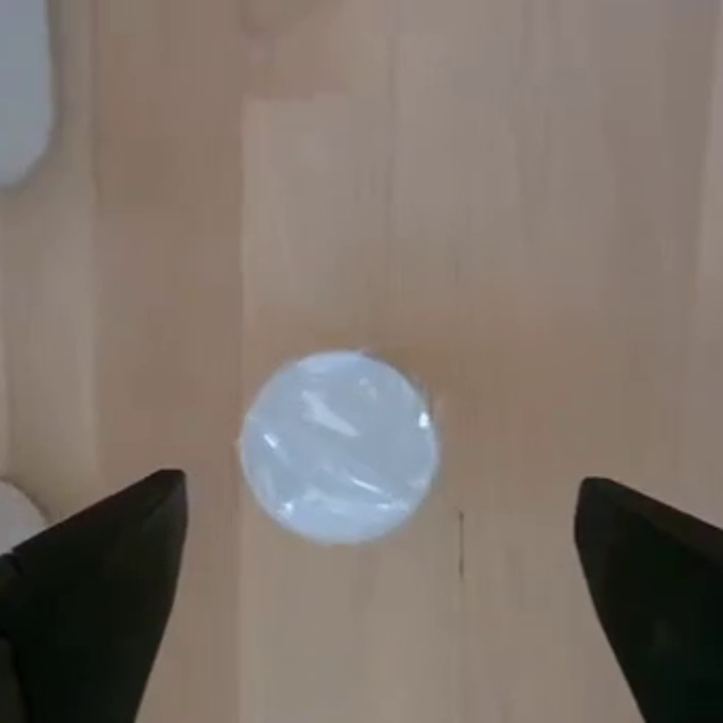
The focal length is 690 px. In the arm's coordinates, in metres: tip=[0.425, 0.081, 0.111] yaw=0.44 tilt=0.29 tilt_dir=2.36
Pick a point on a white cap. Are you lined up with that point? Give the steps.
White cap: pixel (337, 449)
Spot straight below the gripper: (388, 458)
Gap right in the image ~ -0.012 m
Gap up in the image ~ 0.002 m
Image right, in the arm's axes = (cos(yaw), sin(yaw)) = (cos(0.44), sin(0.44)) = (0.905, 0.426)
Image up, in the arm's axes = (-sin(yaw), cos(yaw)) = (-0.426, 0.905)
Move = gap right * image right + gap up * image up = -0.012 * (0.905, 0.426) + 0.002 * (-0.426, 0.905) = (-0.012, -0.003) m
Target = tip + move = (0.425, 0.081) + (-0.012, -0.003) = (0.413, 0.078) m
Distance to move = sqrt((-0.012)**2 + (-0.003)**2) = 0.012 m
Lined up (within 0.02 m)? 0.012 < 0.02, so yes
